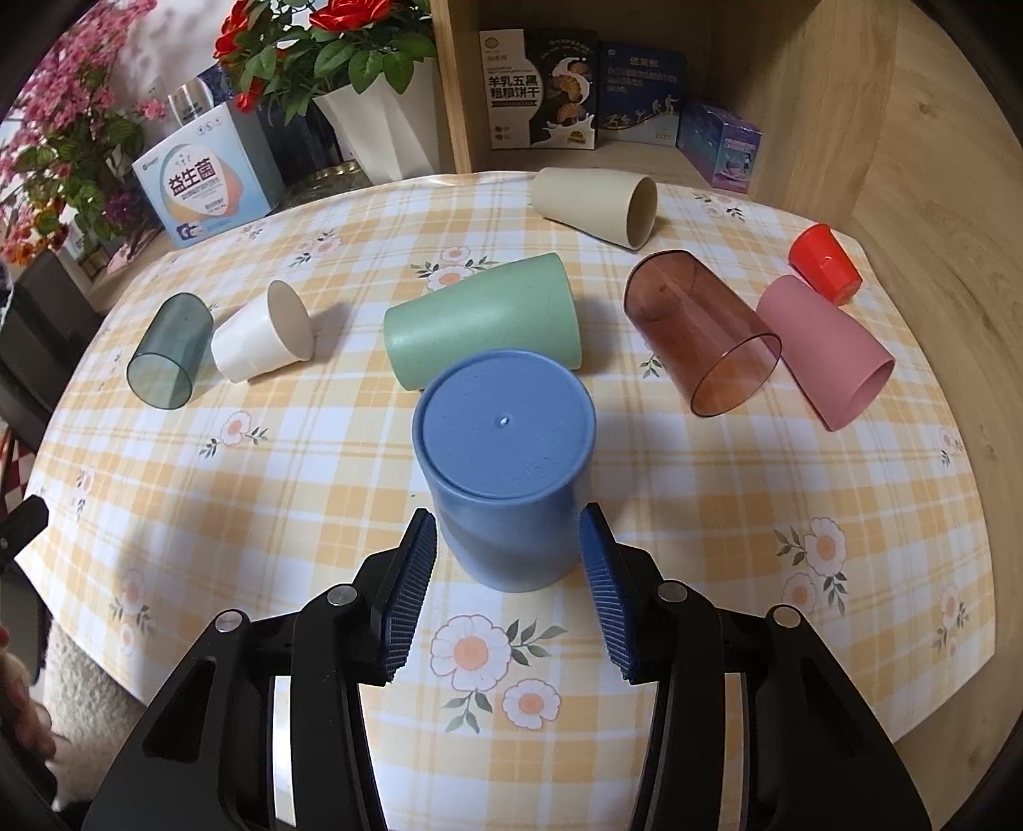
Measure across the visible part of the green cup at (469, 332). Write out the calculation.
Actual span ≈ 10.4 cm
Edge pixels: (386, 352), (575, 308)
Span in pixels = √((575 - 386)² + (352 - 308)²) = 194 px
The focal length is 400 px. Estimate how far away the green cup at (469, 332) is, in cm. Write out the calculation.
Distance = focal length × actual span / span in pixels = 400 × 10.4 / 194 = 21.4 cm
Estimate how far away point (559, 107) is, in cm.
46.0
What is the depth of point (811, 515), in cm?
18.2
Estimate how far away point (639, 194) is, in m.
0.294
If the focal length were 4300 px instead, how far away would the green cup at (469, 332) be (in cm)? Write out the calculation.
Distance = focal length × actual span / span in pixels = 4300 × 10.4 / 194 = 230.5 cm
